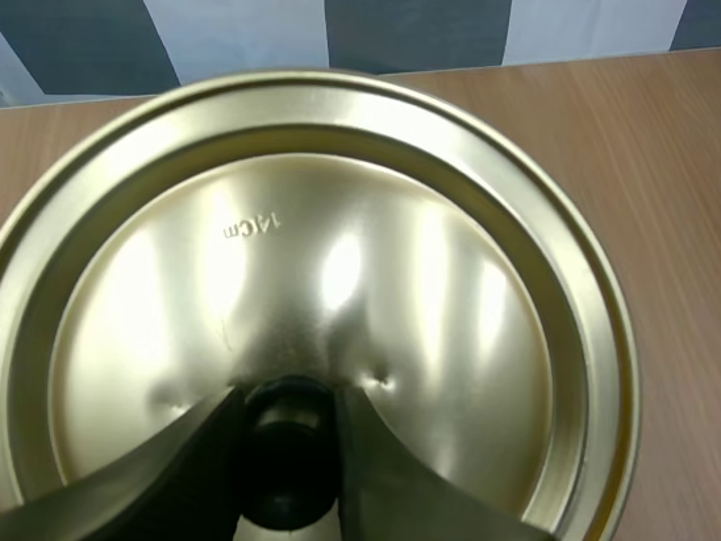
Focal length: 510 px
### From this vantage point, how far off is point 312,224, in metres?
0.15

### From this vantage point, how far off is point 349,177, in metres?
0.15

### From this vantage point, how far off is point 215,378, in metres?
0.14

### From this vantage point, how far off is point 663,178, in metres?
0.41

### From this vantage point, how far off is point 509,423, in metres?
0.15

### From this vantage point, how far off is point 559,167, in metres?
0.42

